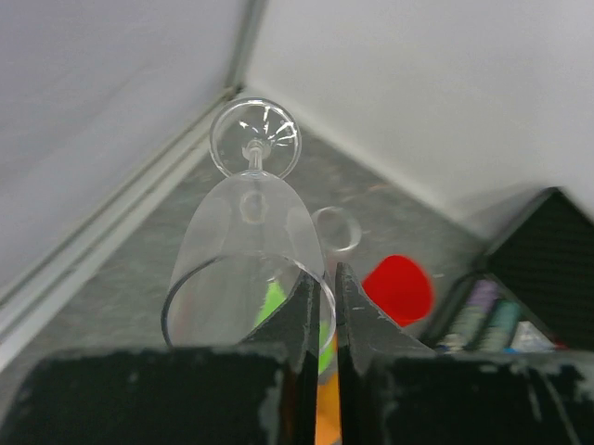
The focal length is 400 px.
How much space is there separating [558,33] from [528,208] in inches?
11.49

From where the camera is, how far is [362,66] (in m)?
0.69

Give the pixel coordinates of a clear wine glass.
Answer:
[251, 237]

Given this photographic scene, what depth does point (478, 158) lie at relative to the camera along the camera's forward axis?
71.7cm

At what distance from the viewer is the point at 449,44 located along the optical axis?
60.8 centimetres

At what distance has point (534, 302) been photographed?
0.67 metres

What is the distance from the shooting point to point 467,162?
733 millimetres

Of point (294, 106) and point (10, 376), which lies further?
point (294, 106)

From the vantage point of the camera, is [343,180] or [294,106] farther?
[294,106]

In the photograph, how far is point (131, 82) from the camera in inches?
20.48

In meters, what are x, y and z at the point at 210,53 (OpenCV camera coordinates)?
(-0.140, -0.277, 0.672)

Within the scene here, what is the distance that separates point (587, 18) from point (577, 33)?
2.2 centimetres

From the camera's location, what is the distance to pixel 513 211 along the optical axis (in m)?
0.76

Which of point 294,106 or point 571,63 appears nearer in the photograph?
point 571,63

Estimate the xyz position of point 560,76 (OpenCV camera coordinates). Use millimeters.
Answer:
(401, -223, 569)

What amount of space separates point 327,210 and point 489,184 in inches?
17.22

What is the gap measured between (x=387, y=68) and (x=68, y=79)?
0.48 metres

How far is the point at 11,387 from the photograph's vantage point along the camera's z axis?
441mm
